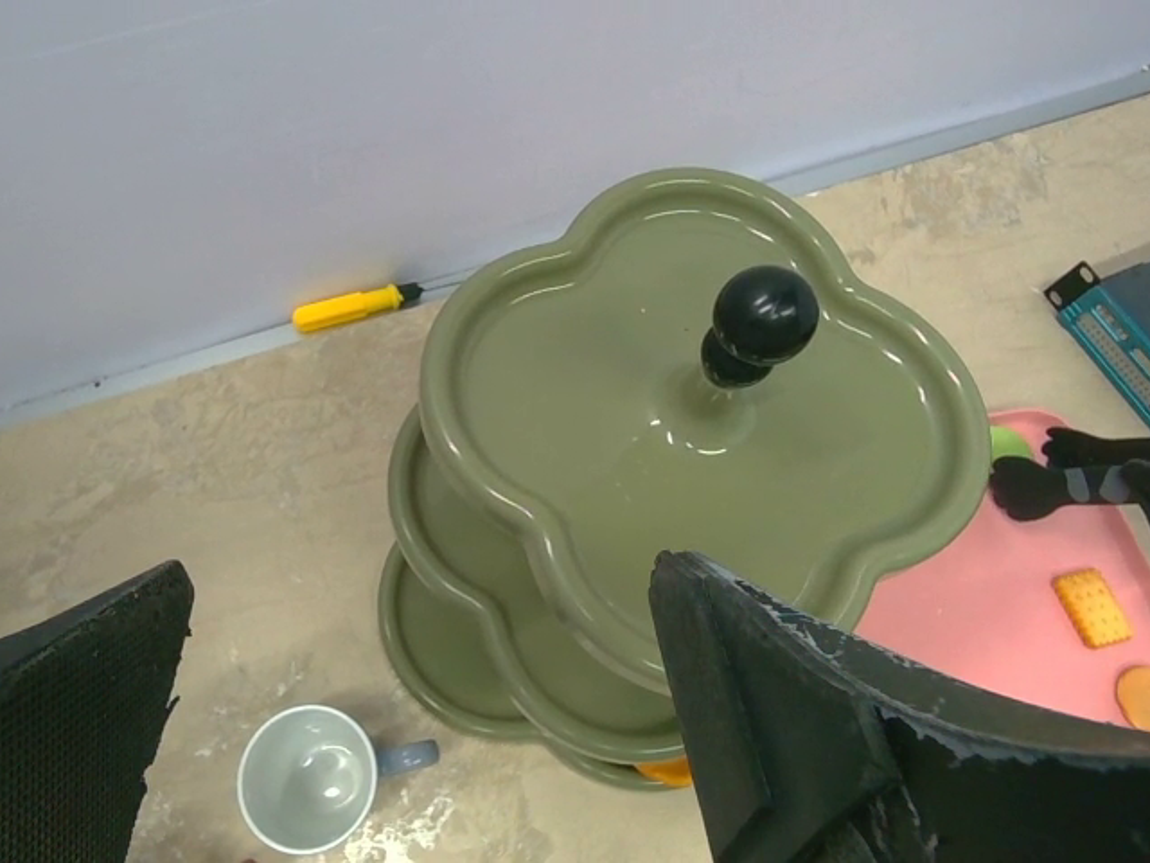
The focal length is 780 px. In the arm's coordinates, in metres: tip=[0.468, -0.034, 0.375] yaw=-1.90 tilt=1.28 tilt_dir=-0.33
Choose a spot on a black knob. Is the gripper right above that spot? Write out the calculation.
Black knob: at (766, 315)
Where the gripper would land: (453, 734)
Error right in the image: about 0.092 m
Error up in the image: about 0.085 m
Image right, in the arm's axes = (cos(yaw), sin(yaw)) = (cos(-1.90), sin(-1.90)) = (-0.323, -0.946)
Image up, in the arm's axes = (-sin(yaw), cos(yaw)) = (0.946, -0.323)
Move = error right * image right + error up * image up = 0.092 * (-0.323, -0.946) + 0.085 * (0.946, -0.323) = (0.051, -0.114) m
New position = tip + move = (0.468, -0.034) + (0.051, -0.114) = (0.519, -0.148) m
Length of the move = sqrt(0.051^2 + (-0.114)^2) = 0.125 m
Lined up (within 0.02 m)? 0.125 >= 0.02, so no
